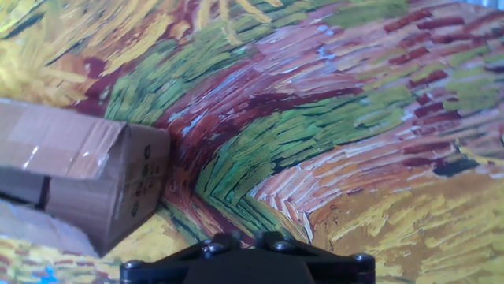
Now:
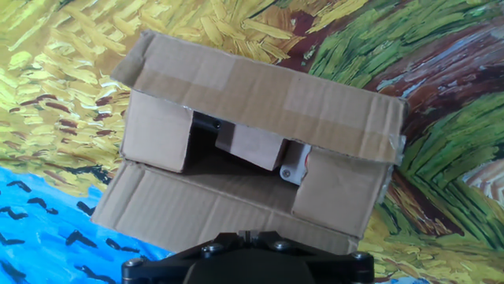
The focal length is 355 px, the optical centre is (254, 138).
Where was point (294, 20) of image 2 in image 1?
[87, 65]
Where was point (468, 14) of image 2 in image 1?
[233, 53]
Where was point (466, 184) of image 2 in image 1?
[254, 198]
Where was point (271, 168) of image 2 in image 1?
[36, 198]
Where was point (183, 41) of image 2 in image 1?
out of view
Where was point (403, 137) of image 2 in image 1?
[110, 154]
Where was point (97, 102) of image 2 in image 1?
out of view
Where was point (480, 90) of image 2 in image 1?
[253, 115]
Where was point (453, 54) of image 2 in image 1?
[227, 87]
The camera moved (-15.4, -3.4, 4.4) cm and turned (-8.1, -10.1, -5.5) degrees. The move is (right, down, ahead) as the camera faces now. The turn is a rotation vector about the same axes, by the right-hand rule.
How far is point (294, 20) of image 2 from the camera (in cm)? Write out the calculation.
Match in image 1: (87, 65)
Lens distortion: small
Corrected for the turn = (87, 65) rotated by (8.1, 10.1, 5.5) degrees = (163, 4)
Disparity in x = 163 - 294 = -131 px
Pixels from centre = 163 - 254 = -91 px
Depth = (focal length · move right - pixels from centre · move ahead) / disparity = (355 · (-15.4) - (-91) · 4.4) / (-131) = (-5467 - (-400.4)) / (-131) = -5066.6 / (-131) = 38.7 cm
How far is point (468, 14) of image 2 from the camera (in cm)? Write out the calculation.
Match in image 1: (233, 53)
Lens distortion: small
Corrected for the turn = (233, 53) rotated by (8.1, 10.1, 5.5) degrees = (308, -2)
Disparity in x = 308 - 468 = -160 px
Pixels from centre = 308 - 254 = 54 px
Depth = (focal length · move right - pixels from centre · move ahead) / disparity = (355 · (-15.4) - 54 · 4.4) / (-160) = (-5467 - 237.6) / (-160) = -5704.6 / (-160) = 35.7 cm
